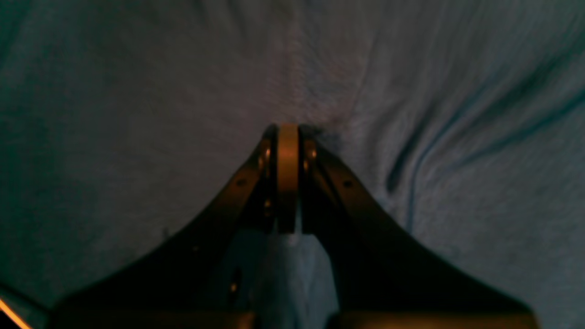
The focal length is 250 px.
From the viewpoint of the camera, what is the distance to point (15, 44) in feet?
0.521

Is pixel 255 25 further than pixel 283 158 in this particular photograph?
Yes

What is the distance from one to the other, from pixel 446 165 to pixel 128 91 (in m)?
0.192

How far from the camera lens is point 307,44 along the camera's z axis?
13.4 centimetres

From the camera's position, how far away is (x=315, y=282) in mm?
150

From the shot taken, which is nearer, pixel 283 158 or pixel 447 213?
pixel 283 158

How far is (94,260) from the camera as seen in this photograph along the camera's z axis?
0.182 m

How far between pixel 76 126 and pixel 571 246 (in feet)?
1.003

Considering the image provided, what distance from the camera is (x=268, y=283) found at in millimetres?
153

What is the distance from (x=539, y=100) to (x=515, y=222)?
0.065 metres

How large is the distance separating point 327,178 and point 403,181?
75mm

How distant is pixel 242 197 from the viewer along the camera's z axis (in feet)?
0.243

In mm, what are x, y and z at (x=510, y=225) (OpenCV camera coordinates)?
(119, 33, 136)

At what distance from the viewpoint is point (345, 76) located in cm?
13.4

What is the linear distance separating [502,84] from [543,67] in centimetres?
1.9

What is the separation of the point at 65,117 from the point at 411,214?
0.228 metres

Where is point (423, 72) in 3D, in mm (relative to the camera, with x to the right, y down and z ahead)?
(67, -47, 128)

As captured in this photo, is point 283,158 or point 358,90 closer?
point 283,158

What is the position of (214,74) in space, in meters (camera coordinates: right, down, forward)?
(-0.046, -0.052, 0.145)

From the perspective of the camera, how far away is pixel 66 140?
0.167 metres

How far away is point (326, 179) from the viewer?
0.277ft
